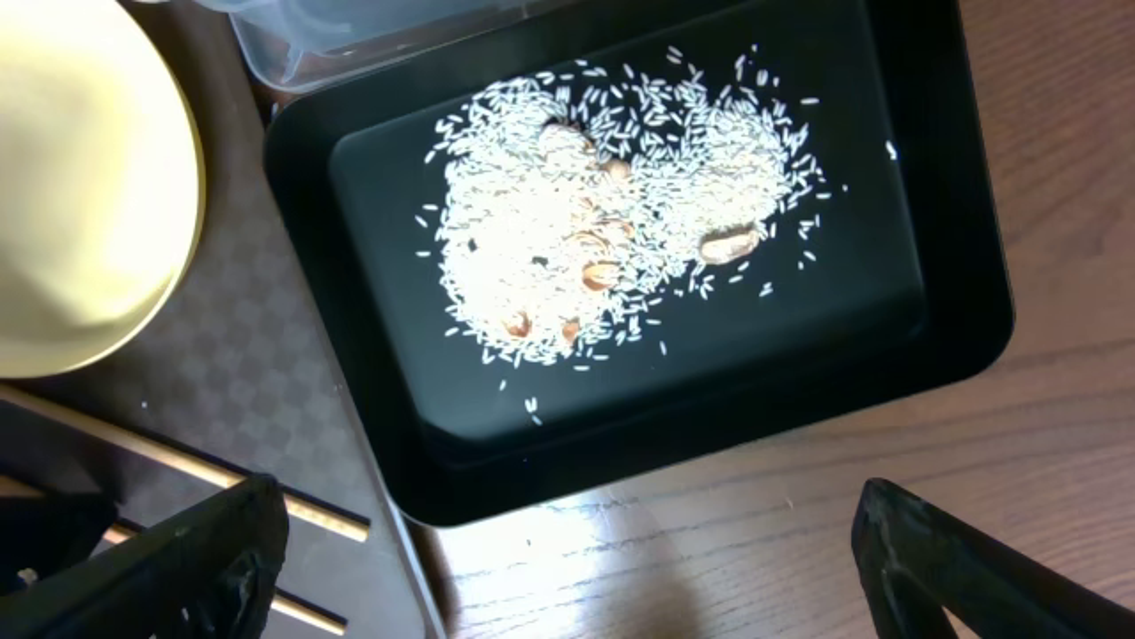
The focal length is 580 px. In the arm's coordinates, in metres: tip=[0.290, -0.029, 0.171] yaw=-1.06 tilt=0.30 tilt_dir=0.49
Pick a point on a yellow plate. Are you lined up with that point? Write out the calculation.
Yellow plate: at (100, 153)
Where the gripper would land: (561, 341)
Offset right in the image ~ -0.209 m
Offset up in the image ~ 0.085 m
Image right, in the arm's axes = (cos(yaw), sin(yaw)) = (cos(-1.06), sin(-1.06)) = (0.489, -0.872)
Image up, in the arm's axes = (-sin(yaw), cos(yaw)) = (0.872, 0.489)
Move = offset right * image right + offset up * image up = -0.209 * (0.489, -0.872) + 0.085 * (0.872, 0.489) = (-0.028, 0.224) m
Goal = tip + move = (0.290, -0.029) + (-0.028, 0.224) = (0.262, 0.195) m
Length of the move = sqrt((-0.028)**2 + 0.224**2) = 0.226 m
Lined up (within 0.02 m)? 0.226 >= 0.02, so no
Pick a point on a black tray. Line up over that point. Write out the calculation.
Black tray: at (884, 322)
Where the gripper would land: (561, 341)
Offset right in the image ~ 0.154 m
Offset up in the image ~ 0.010 m
Image right, in the arm's axes = (cos(yaw), sin(yaw)) = (cos(-1.06), sin(-1.06)) = (0.489, -0.872)
Image up, in the arm's axes = (-sin(yaw), cos(yaw)) = (0.872, 0.489)
Move = offset right * image right + offset up * image up = 0.154 * (0.489, -0.872) + 0.010 * (0.872, 0.489) = (0.084, -0.129) m
Goal = tip + move = (0.290, -0.029) + (0.084, -0.129) = (0.374, -0.158) m
Length of the move = sqrt(0.084**2 + (-0.129)**2) = 0.154 m
Lined up before the move (within 0.02 m)? 0.154 >= 0.02, so no
